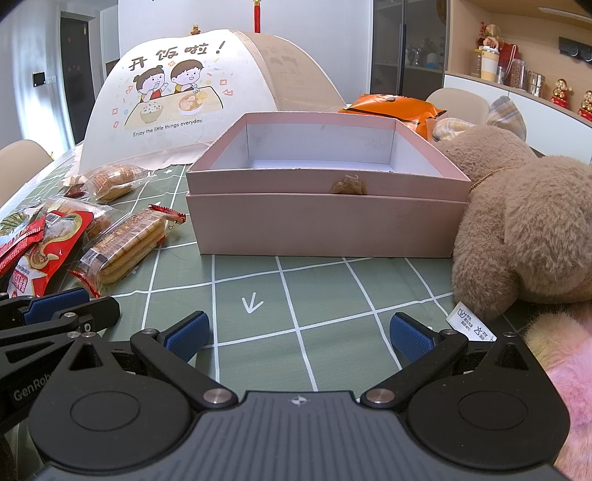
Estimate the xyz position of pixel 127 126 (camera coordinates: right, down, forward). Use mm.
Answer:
(-275, -198, 350)

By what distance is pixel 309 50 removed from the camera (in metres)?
1.57

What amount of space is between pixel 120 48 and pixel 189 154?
187.3 centimetres

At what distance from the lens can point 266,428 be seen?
0.05 meters

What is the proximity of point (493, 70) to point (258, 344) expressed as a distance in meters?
1.38

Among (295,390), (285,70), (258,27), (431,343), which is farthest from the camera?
(258,27)

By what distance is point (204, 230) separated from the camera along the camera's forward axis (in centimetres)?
18.9

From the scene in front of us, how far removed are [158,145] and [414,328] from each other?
1.354 ft

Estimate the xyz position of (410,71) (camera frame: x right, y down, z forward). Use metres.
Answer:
(0.660, -1.045, 1.280)

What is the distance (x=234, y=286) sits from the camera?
0.18 meters

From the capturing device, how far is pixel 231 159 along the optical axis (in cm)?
26.1

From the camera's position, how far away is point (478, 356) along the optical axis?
0.07 meters

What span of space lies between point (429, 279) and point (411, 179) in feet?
0.23

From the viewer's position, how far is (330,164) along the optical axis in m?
0.34

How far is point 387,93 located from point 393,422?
6.407 ft

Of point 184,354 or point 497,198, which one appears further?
point 497,198

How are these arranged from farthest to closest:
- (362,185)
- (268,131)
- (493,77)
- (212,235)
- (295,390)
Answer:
(493,77), (268,131), (212,235), (362,185), (295,390)

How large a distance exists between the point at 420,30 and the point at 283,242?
5.609ft

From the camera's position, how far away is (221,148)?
0.23m

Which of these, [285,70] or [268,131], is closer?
[268,131]

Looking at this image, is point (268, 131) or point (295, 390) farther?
point (268, 131)

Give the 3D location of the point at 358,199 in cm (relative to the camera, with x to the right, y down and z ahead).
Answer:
(3.8, -3.2, 17.2)

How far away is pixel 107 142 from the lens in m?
0.35
